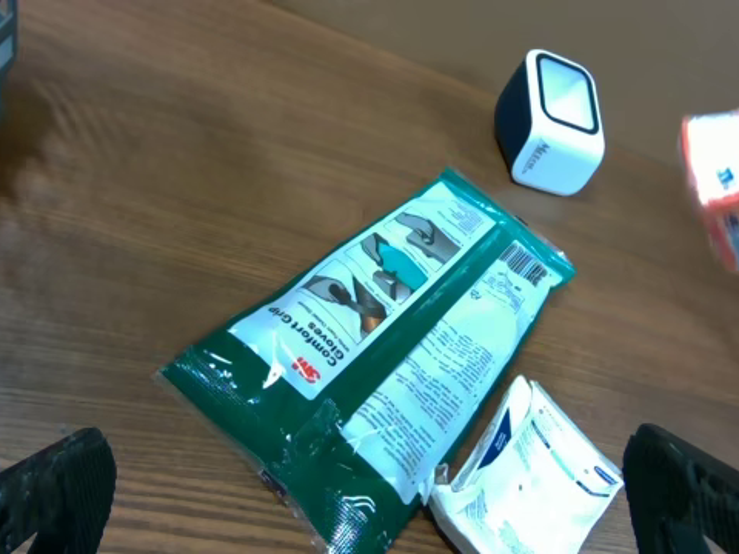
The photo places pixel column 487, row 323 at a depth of 0.337 metres.
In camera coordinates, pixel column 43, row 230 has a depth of 0.272 metres.
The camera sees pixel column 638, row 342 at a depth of 0.413 metres.
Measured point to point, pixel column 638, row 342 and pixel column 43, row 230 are 0.433 metres apart.
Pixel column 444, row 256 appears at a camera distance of 0.363 metres.
